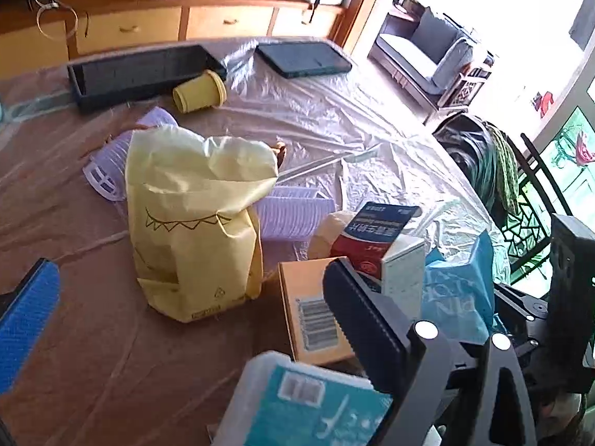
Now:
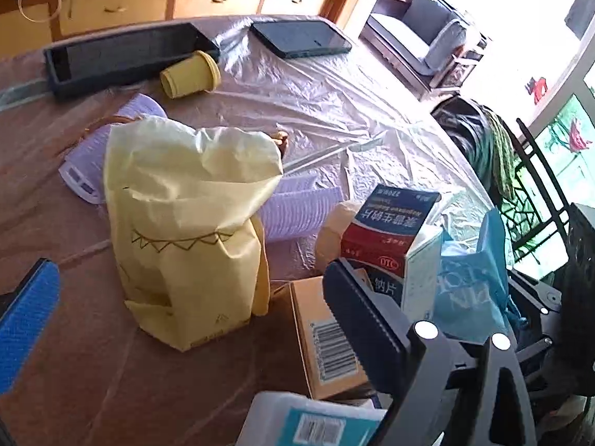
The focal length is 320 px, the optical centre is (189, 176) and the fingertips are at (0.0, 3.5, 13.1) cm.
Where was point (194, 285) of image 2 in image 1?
[197, 263]
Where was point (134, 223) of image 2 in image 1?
[149, 211]
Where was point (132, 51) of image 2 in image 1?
[147, 70]
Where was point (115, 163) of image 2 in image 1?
[136, 163]
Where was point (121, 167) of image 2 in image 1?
[140, 166]
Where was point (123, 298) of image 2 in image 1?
[136, 278]
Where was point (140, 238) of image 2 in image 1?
[154, 222]
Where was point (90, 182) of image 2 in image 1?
[110, 181]
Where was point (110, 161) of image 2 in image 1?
[131, 160]
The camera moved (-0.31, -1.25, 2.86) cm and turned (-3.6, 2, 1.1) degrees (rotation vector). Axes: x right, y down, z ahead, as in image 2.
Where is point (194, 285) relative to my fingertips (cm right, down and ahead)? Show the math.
Match in image 1: (197, 263)
Lens distortion: small
Corrected for the turn = (197, 263) rotated by (3.6, -2, -1.1) degrees = (187, 242)
Parallax in y = 242 - 285 = -43 px
Pixels from centre = 242 - 176 = 66 px
Depth = (focal length × move down - pixels from centre × move ahead) / parallax = (320 × (-1.25) - 66 × 2.86) / (-43) = (-400 - 188.76) / (-43) = -588.76 / (-43) = 13.7 cm
Right of the camera = (x - centre x) × depth / focal length = (194 - 189) × 13.7 / 320 = 0.2 cm
Down from the camera = (y - centre y) × depth / focal length = (285 - 176) × 13.7 / 320 = 4.7 cm
Offset = (right, down, depth) - fingertips = (0.2, 4.7, 13.7) - (0.0, 3.5, 13.1) = (0.2, 1.2, 0.6) cm
Would the fingertips close on that exact spot? maybe
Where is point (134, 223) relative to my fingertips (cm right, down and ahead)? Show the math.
Match in image 1: (149, 211)
Lens distortion: small
Corrected for the turn = (149, 211) rotated by (3.6, -2, -1.1) degrees = (138, 192)
Parallax in y = 192 - 223 = -31 px
Pixels from centre = 192 - 176 = 16 px
Depth = (focal length × move down - pixels from centre × move ahead) / parallax = (320 × (-1.25) - 16 × 2.86) / (-31) = (-400 - 45.76) / (-31) = -445.76 / (-31) = 14.4 cm
Right of the camera = (x - centre x) × depth / focal length = (134 - 189) × 14.4 / 320 = -2.5 cm
Down from the camera = (y - centre y) × depth / focal length = (223 - 176) × 14.4 / 320 = 2.1 cm
Offset = (right, down, depth) - fingertips = (-2.5, 2.1, 14.4) - (0.0, 3.5, 13.1) = (-2.5, -1.4, 1.3) cm
Would the fingertips close on that exact spot? no
